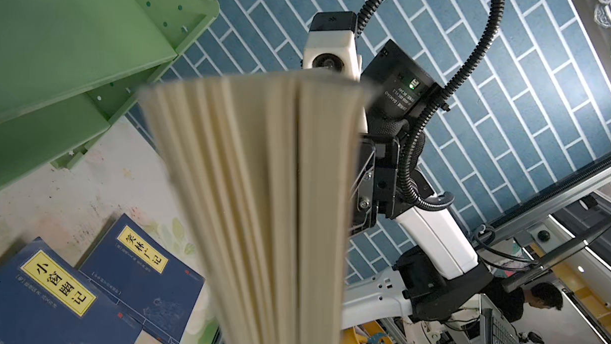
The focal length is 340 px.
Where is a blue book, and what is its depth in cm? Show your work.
Pixel: (142, 275)
Endpoints: (98, 242), (189, 316)
Apparent span = √((189 - 98)² + (316 - 242)²) = 117 px
Actual span ≈ 18.5 cm
Depth = focal length × actual span / apparent span = 340 × 18.5 / 117 = 53.8 cm
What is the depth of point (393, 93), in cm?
29.3
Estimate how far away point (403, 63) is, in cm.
29.1
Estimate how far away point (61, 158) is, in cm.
53.8
